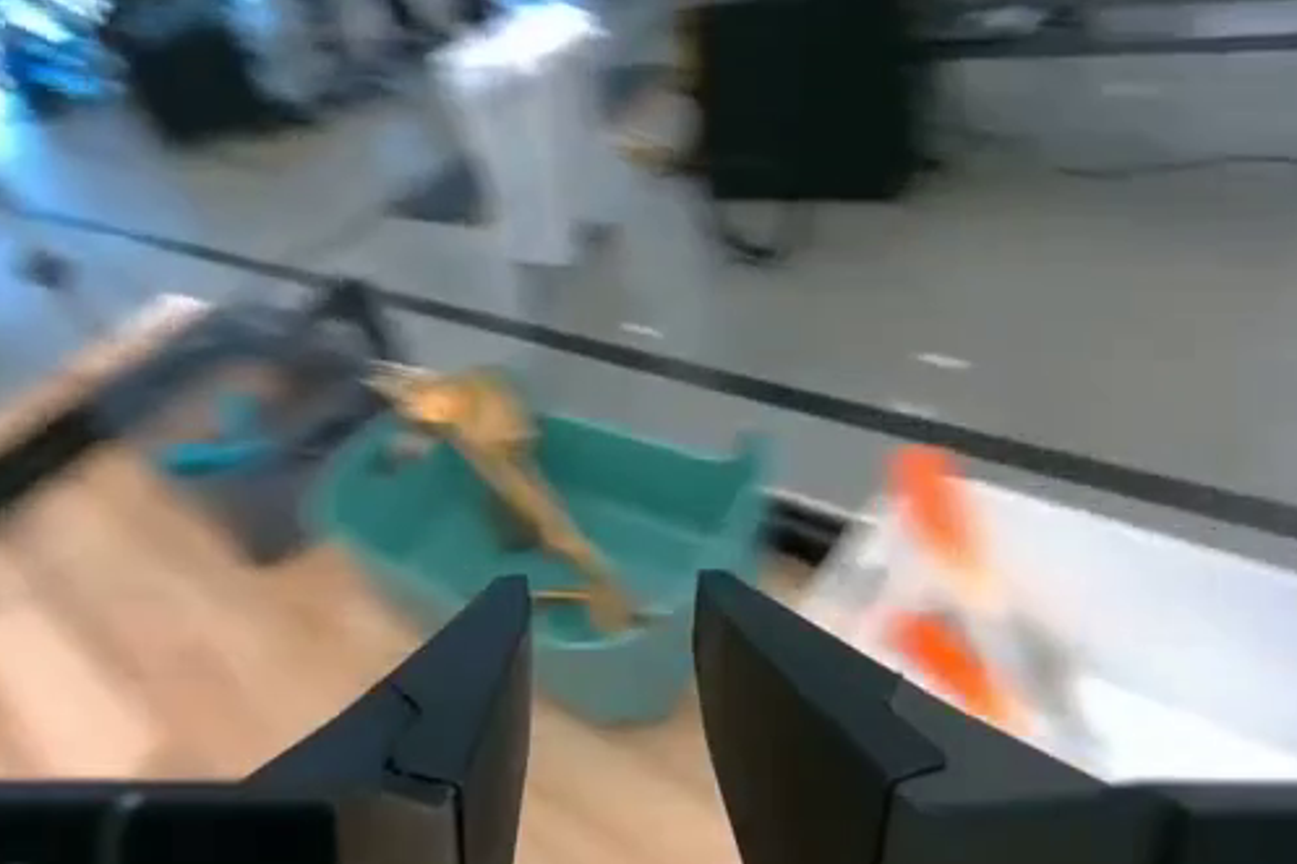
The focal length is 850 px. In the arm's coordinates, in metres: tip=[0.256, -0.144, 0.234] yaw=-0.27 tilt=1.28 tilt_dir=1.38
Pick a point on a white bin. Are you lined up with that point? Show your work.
White bin: at (1175, 669)
Spot straight below the gripper: below the picture
Offset right in the picture ≈ 0.171 m
Offset up in the picture ≈ 0.119 m
Picture right, in the arm's axes = (cos(yaw), sin(yaw)) = (cos(-0.27), sin(-0.27)) = (0.964, -0.267)
Picture up, in the arm's axes = (-sin(yaw), cos(yaw)) = (0.267, 0.964)
Move = offset right × picture right + offset up × picture up = 0.171 × (0.964, -0.267) + 0.119 × (0.267, 0.964) = (0.197, 0.069) m
Goal = tip + move = (0.256, -0.144) + (0.197, 0.069) = (0.453, -0.075) m
Length of the move = √(0.197² + 0.069²) = 0.209 m
Lined up (within 0.02 m)? 0.209 ≥ 0.02, so no
